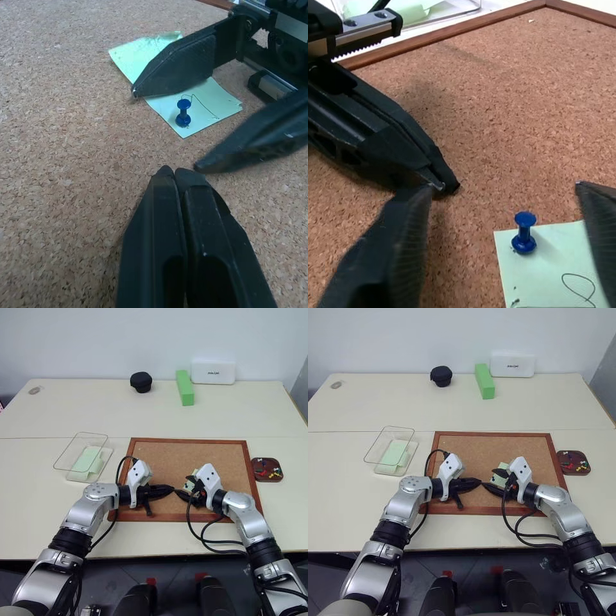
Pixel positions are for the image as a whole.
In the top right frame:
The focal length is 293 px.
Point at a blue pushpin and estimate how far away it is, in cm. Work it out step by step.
Position in the image: (523, 231)
Endpoints: (523, 211), (523, 254)
Apparent size = 254 - 211 = 43 px
Physical size ≈ 1.4 cm
Distance from the camera = focal length × physical size / apparent size = 293 × 1.4 / 43 = 9.5 cm
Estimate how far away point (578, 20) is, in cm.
24.1
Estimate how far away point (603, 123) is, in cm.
14.3
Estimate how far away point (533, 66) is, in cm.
18.9
